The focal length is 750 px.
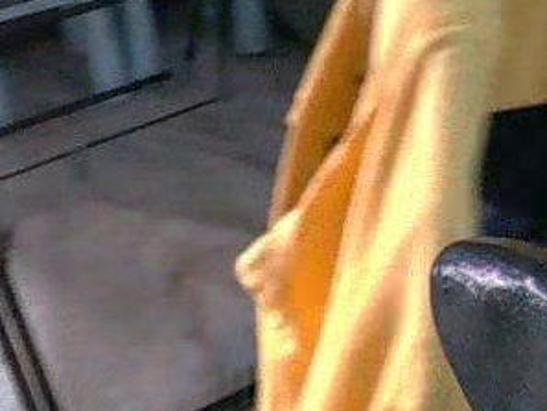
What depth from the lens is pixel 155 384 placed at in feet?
3.16

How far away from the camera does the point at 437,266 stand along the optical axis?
10.8 centimetres

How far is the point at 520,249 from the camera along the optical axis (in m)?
0.10

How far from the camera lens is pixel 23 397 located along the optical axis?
2.492ft

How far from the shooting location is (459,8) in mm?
228

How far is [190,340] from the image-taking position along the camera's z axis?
1017 millimetres

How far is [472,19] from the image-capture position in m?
0.23
